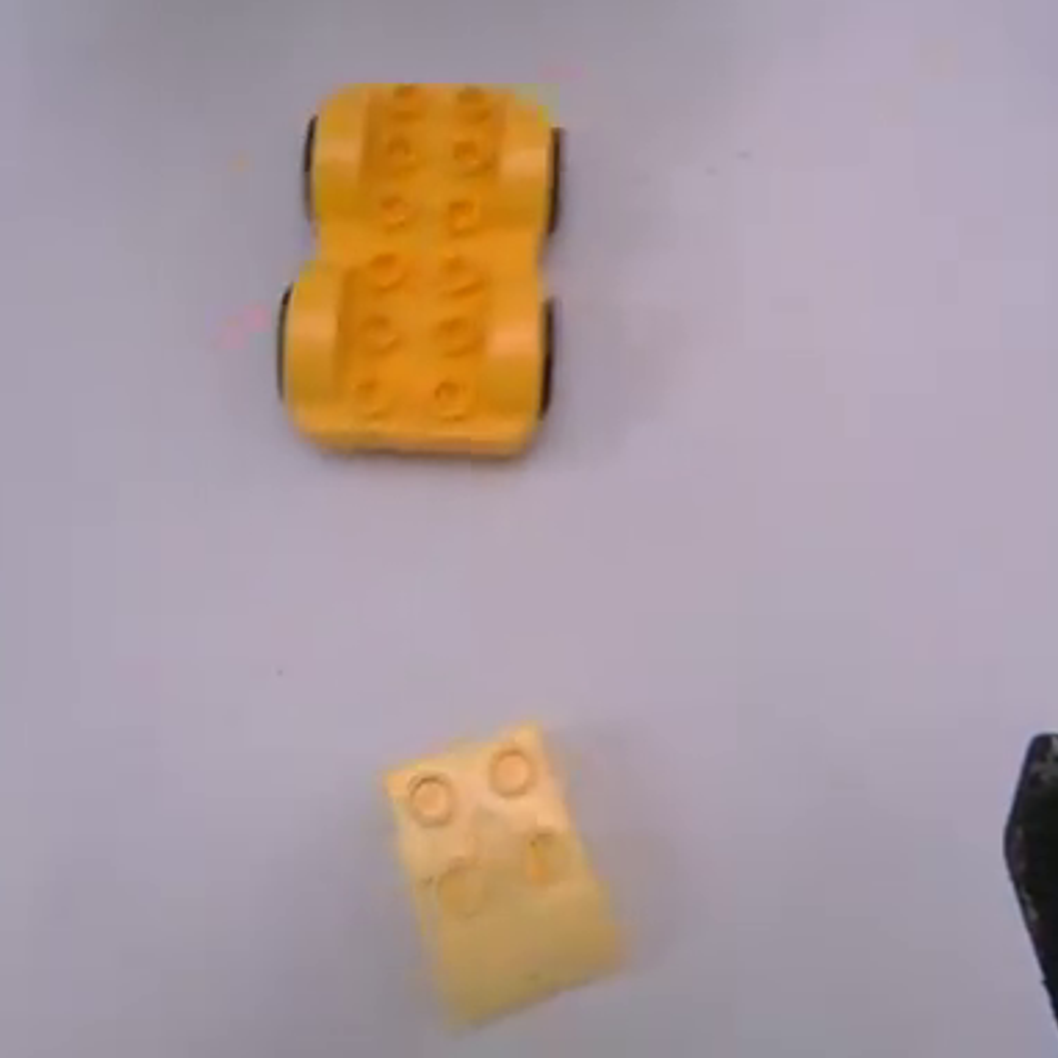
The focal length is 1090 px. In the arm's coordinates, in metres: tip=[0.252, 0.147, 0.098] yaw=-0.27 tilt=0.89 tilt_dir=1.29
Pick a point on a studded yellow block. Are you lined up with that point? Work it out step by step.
Studded yellow block: at (516, 920)
Where the gripper would land if lowered straight down: (476, 862)
Gap right in the picture ~ 0.007 m
Gap up in the picture ~ -0.010 m
Picture right, in the arm's axes = (cos(yaw), sin(yaw)) = (cos(-0.27), sin(-0.27)) = (0.964, -0.267)
Picture up, in the arm's axes = (-sin(yaw), cos(yaw)) = (0.267, 0.964)
Move = gap right * picture right + gap up * picture up = 0.007 * (0.964, -0.267) + (-0.010) * (0.267, 0.964) = (0.004, -0.012) m
Target = tip + move = (0.252, 0.147) + (0.004, -0.012) = (0.256, 0.135) m
Distance to move = sqrt(0.004**2 + (-0.012)**2) = 0.013 m
Lined up (within 0.02 m)? 0.013 < 0.02, so yes
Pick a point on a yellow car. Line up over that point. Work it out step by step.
Yellow car: at (419, 311)
Where the gripper would land if lowered straight down: (476, 862)
Gap right in the picture ~ -0.013 m
Gap up in the picture ~ 0.114 m
Picture right, in the arm's axes = (cos(yaw), sin(yaw)) = (cos(-0.27), sin(-0.27)) = (0.964, -0.267)
Picture up, in the arm's axes = (-sin(yaw), cos(yaw)) = (0.267, 0.964)
Move = gap right * picture right + gap up * picture up = -0.013 * (0.964, -0.267) + 0.114 * (0.267, 0.964) = (0.018, 0.113) m
Target = tip + move = (0.252, 0.147) + (0.018, 0.113) = (0.270, 0.260) m
Distance to move = sqrt(0.018**2 + 0.113**2) = 0.114 m
Lined up before moving (within 0.02 m)? 0.114 >= 0.02, so no
